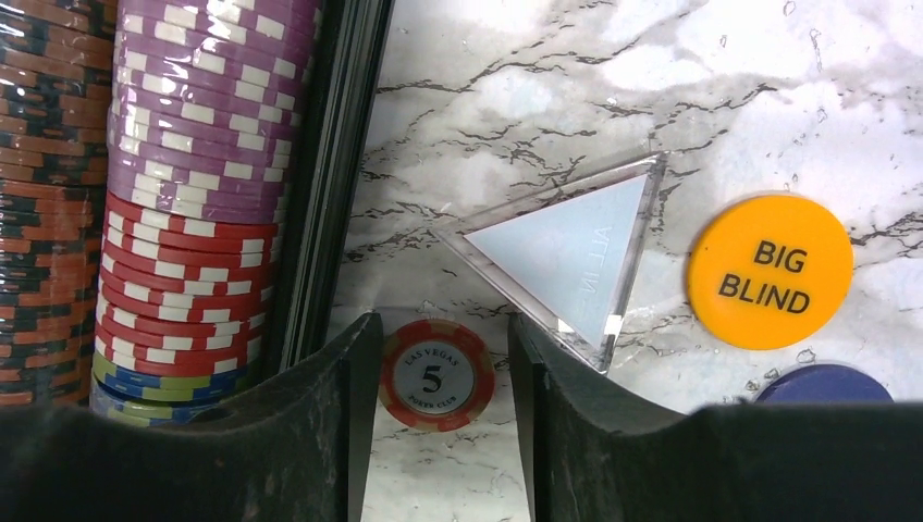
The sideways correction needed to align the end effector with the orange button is 9.8 cm right.
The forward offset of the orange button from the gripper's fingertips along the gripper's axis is 1.0 cm.
